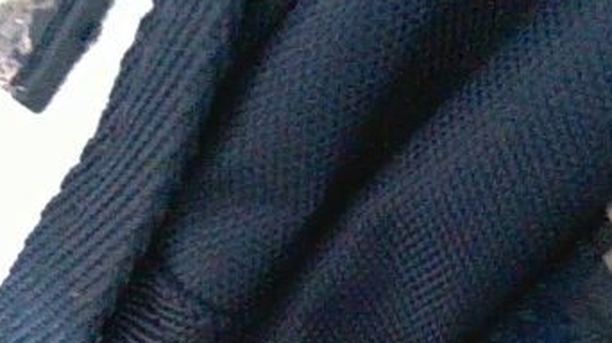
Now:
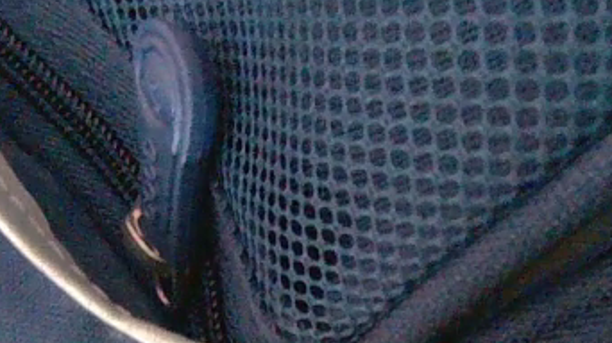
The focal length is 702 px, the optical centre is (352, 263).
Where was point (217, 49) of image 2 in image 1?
out of view
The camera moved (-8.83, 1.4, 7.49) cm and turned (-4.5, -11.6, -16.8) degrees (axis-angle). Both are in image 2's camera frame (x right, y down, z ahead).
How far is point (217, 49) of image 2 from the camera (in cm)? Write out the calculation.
Match in image 1: out of view, so can't triangulate
Depth ≈ 9.3 cm
